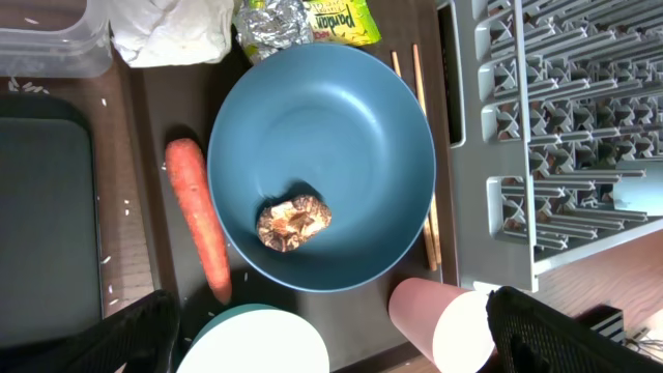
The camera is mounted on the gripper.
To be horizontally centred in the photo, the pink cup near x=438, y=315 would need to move left.
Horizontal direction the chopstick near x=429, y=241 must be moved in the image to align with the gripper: left.
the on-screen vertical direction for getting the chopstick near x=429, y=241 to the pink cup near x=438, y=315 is down
